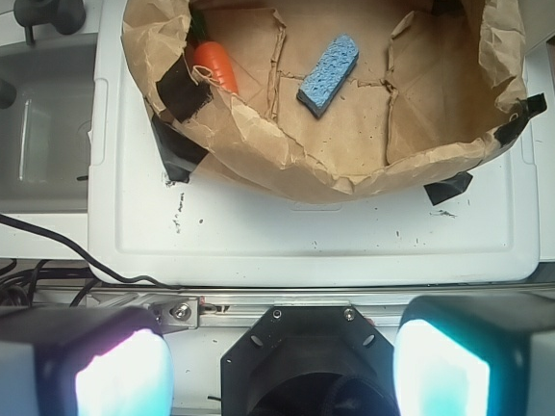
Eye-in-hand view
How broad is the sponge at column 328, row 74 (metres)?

0.027 m

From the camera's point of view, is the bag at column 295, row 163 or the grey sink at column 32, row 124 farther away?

the grey sink

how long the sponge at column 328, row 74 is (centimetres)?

6.9 cm

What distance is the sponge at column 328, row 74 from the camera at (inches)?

10.5 in

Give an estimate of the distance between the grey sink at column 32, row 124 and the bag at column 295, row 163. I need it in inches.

14.7 in

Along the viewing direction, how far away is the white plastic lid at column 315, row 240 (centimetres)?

27.5 cm

